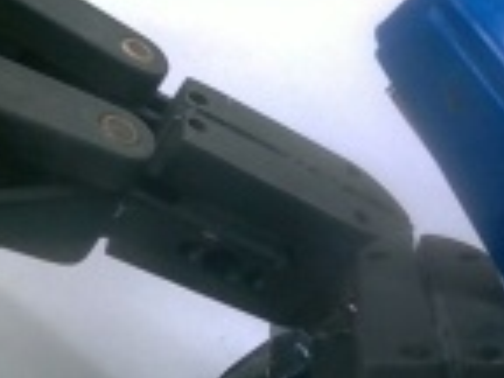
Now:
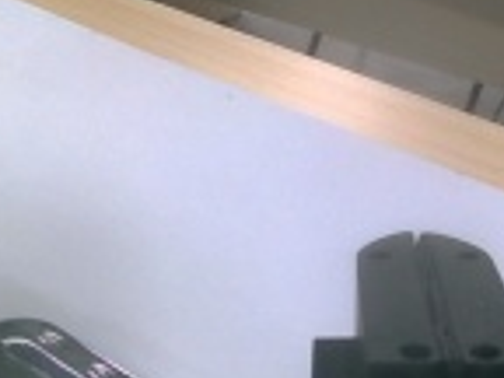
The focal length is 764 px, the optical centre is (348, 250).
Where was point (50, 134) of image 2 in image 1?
[349, 44]
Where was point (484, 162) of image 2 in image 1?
out of view
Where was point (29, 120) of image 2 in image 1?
[323, 25]
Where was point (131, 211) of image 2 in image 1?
hidden
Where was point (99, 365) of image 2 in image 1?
hidden
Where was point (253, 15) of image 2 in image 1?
out of view
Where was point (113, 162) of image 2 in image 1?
hidden
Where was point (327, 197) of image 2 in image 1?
out of view
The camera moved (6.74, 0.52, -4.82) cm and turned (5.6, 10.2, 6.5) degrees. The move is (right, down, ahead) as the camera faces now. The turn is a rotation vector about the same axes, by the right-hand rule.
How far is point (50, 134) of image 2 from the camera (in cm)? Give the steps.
Same point in image 1: (349, 44)
Lens distortion: small
With the camera's turn undone = (349, 44) rotated by (-5.6, -10.2, -6.5) degrees = (194, 128)
Parallax in x = 194 − 50 = 144 px
Pixels from centre = 194 − 348 = -154 px
Depth = (focal length × move right − pixels from centre × move ahead) ÷ parallax = (764 × 6.74 − (-154) × (-4.82)) ÷ 144 = (5149.36 − 742.28) ÷ 144 = 4407.08 ÷ 144 = 30.6 cm
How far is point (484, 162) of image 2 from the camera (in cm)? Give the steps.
Same point in image 1: out of view, so can't triangulate
Estimated depth ≈ 37.8 cm
